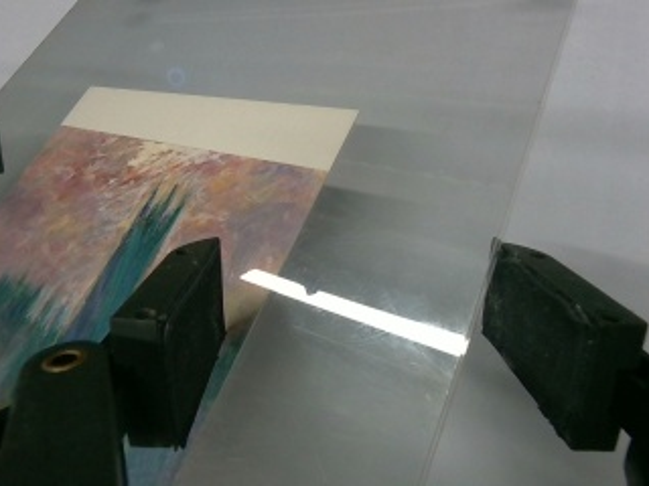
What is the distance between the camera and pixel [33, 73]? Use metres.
0.273 metres, roughly.
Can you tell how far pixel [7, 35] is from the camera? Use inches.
About 12.1 inches.
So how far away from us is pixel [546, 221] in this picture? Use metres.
0.124 metres or so.
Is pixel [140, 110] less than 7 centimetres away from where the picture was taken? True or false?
False.
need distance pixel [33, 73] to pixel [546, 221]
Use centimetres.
roughly 30.4 centimetres
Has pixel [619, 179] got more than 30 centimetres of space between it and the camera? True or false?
False.
